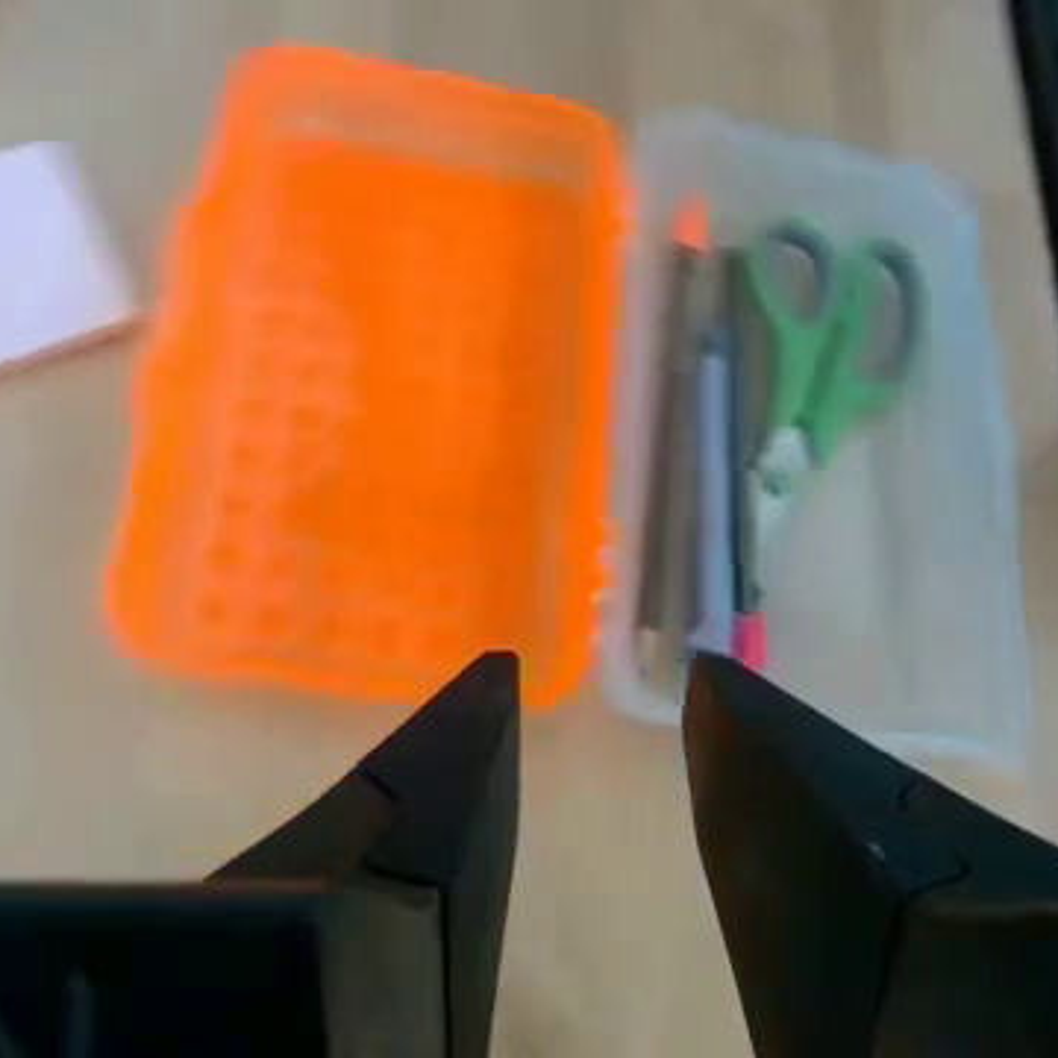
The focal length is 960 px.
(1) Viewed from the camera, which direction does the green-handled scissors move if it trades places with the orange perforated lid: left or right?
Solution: left
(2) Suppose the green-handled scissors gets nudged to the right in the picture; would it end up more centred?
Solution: no
